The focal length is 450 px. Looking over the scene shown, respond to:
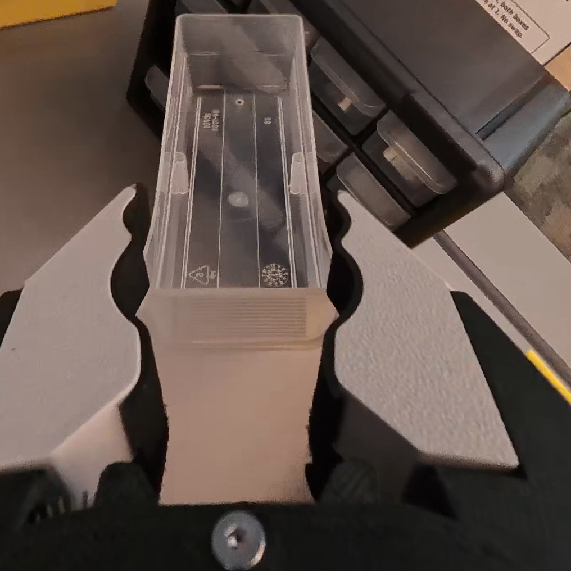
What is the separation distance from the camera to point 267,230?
165 mm

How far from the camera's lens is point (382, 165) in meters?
0.280

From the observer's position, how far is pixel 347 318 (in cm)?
8.8

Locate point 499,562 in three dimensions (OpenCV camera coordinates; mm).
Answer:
(22, 29, 56)

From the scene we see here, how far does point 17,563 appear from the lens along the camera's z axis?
50 millimetres

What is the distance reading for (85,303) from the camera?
8.6cm

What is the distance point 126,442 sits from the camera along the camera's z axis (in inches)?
2.88

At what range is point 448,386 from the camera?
0.254 ft

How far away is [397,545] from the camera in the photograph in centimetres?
5.5

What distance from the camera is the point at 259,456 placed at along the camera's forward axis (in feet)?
1.150
